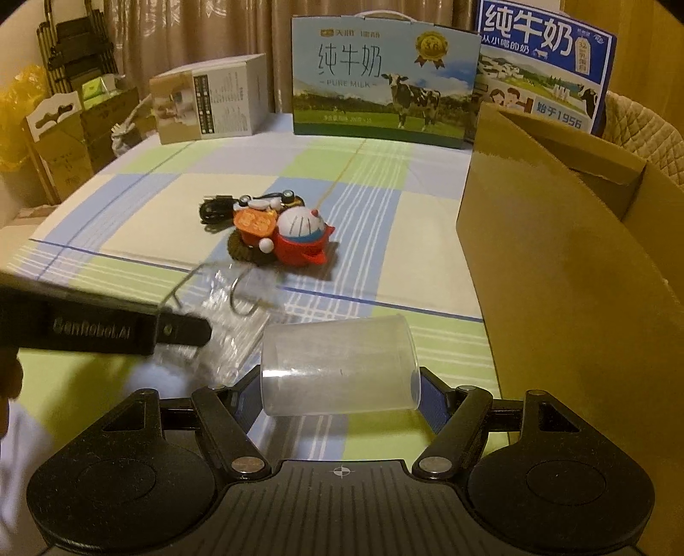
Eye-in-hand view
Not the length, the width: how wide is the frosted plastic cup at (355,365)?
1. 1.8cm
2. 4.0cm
2.
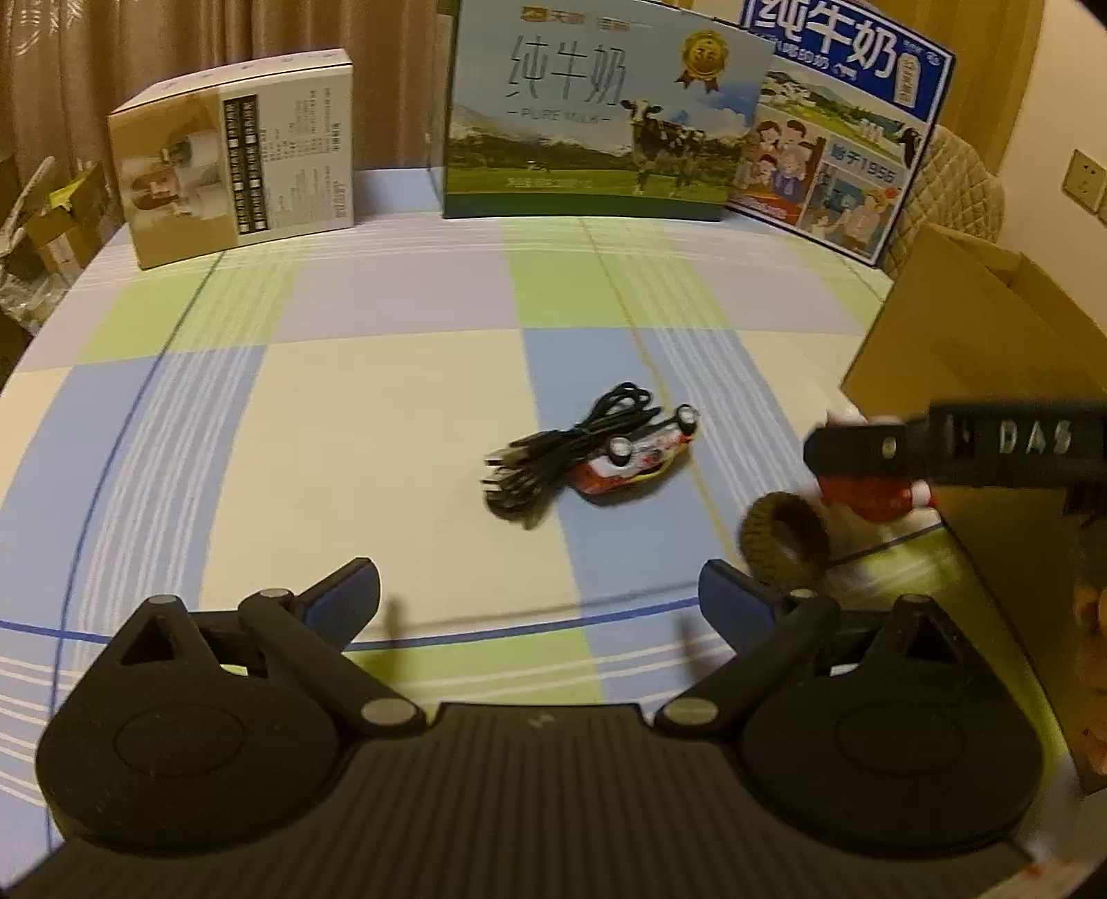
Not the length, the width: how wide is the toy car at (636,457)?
2.0cm.
